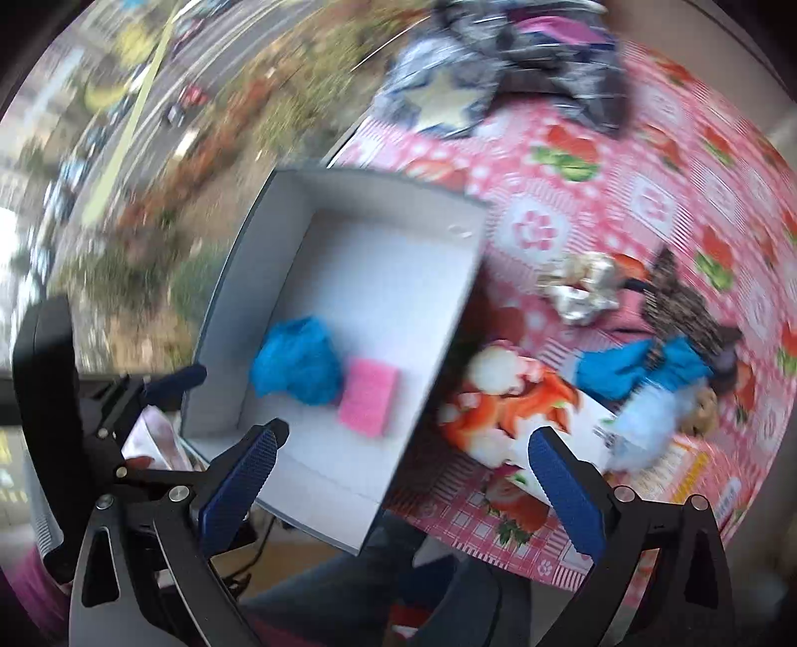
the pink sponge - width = 4.5 cm
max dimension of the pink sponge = 7.0 cm
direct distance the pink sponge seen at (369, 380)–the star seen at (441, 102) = 34.3 cm
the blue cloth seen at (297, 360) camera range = 26.5 cm
